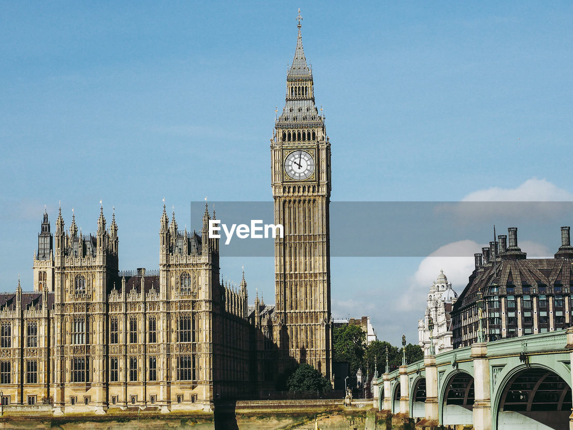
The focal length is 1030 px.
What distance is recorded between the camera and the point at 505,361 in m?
62.1

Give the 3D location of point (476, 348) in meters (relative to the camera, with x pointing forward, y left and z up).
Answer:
(65.97, -12.15, -8.53)

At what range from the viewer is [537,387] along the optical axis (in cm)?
6492

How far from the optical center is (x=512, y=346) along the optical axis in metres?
60.9

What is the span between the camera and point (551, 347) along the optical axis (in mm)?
52890

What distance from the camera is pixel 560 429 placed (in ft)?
218

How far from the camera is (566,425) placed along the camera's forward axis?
66.9m

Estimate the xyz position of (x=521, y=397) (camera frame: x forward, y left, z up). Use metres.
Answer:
(70.84, -16.13, -12.53)

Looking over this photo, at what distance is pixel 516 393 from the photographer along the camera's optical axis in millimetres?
72711

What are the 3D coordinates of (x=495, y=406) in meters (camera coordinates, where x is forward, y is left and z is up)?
(64.48, -13.09, -11.96)

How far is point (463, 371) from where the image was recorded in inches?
2925

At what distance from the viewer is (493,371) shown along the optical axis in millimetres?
65570
